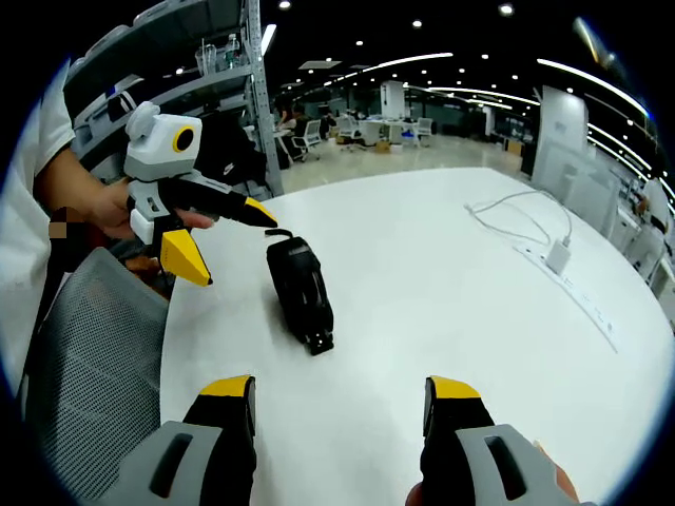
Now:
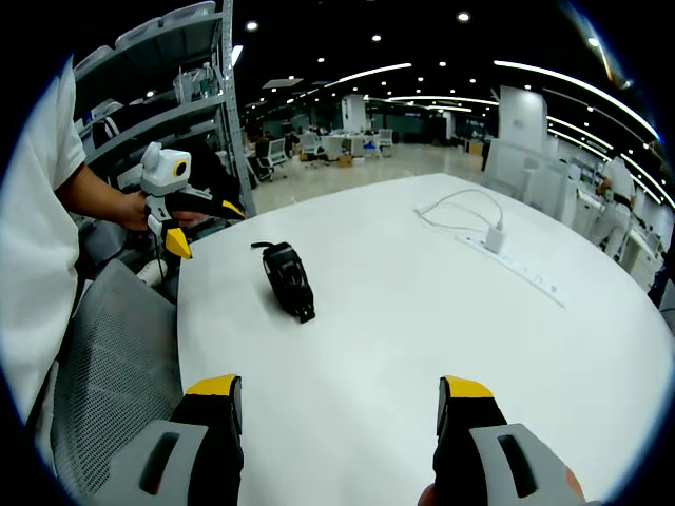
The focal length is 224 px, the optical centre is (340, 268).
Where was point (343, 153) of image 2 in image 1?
[380, 139]
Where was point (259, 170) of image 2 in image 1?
[293, 149]
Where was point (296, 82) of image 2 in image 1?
[334, 65]
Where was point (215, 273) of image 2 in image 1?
[218, 264]
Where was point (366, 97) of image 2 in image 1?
[405, 85]
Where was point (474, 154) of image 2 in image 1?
[512, 153]
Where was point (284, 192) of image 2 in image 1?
[317, 173]
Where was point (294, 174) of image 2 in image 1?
[330, 156]
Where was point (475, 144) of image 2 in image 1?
[514, 143]
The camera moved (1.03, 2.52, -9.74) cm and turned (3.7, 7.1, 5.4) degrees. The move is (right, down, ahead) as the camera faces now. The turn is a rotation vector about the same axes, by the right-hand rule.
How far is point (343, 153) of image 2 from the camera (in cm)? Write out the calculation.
In image 1: (380, 139)
Lens distortion: too large to triangulate
Depth ~ 370.2 cm
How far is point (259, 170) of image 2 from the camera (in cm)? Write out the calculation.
In image 1: (293, 149)
Lens distortion: too large to triangulate
Depth ~ 332.9 cm
